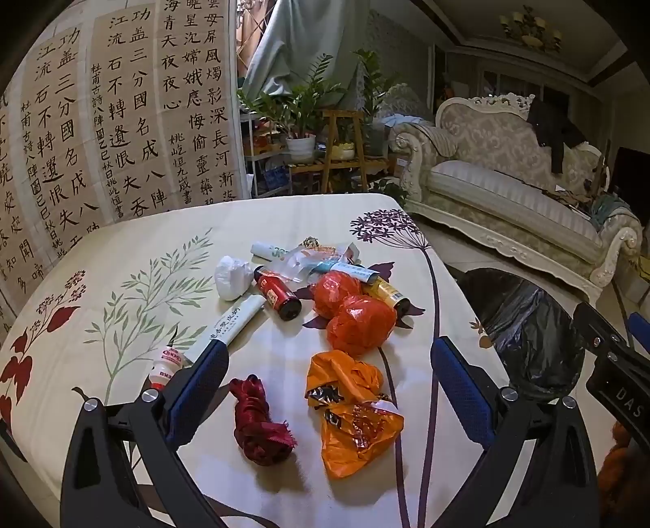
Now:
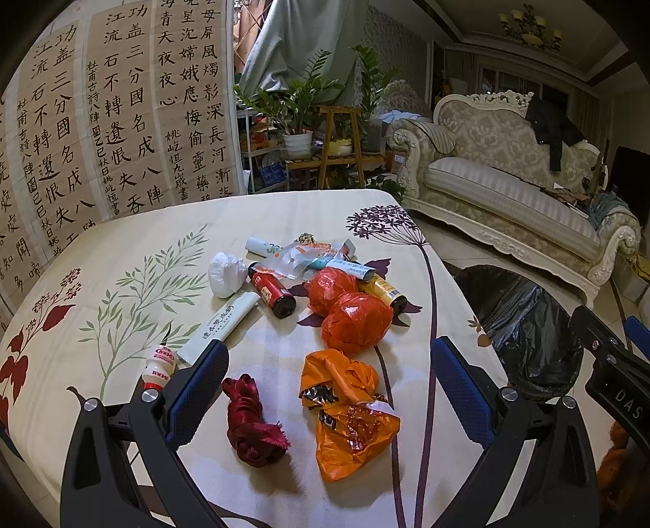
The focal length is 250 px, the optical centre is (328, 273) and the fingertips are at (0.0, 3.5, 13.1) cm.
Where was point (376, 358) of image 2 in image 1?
[380, 359]
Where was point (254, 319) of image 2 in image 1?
[260, 322]
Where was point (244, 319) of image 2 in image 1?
[250, 321]
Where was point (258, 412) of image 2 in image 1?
[265, 411]
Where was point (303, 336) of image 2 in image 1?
[308, 337]
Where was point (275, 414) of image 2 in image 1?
[281, 414]
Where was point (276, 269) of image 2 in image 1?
[282, 272]
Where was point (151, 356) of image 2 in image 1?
[158, 357]
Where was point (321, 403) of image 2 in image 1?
[326, 403]
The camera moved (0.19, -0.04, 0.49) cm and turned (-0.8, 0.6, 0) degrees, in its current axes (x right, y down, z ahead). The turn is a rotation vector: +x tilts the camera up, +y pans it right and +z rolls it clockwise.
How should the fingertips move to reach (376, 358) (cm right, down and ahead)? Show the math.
Match in image 1: (380, 359)
Lens distortion: small
Without the rotation = (380, 359) rotated by (0.8, -0.6, 0) degrees = (377, 355)
Shift in y = 355 - 358 = -3 px, too small to triangulate
Depth by eye ≈ 18.7 cm
Right of the camera ≈ 3.9 cm
Down from the camera ≈ 6.7 cm
From the fingertips = (right, down, depth) - fingertips = (3.9, 6.7, 18.7) - (0.0, 3.5, 13.1) = (3.9, 3.2, 5.6) cm
Would closing now pinch that exact spot? no
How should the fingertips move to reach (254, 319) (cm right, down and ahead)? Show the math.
Match in image 1: (260, 322)
Lens distortion: small
Without the rotation = (260, 322) rotated by (0.8, -0.6, 0) degrees = (257, 319)
Shift in x = 257 - 254 = 3 px, too small to triangulate
Depth by eye ≈ 21.9 cm
Right of the camera ≈ -6.7 cm
Down from the camera ≈ 4.3 cm
From the fingertips = (right, down, depth) - fingertips = (-6.7, 4.3, 21.9) - (0.0, 3.5, 13.1) = (-6.7, 0.8, 8.8) cm
Would closing now pinch that exact spot? no
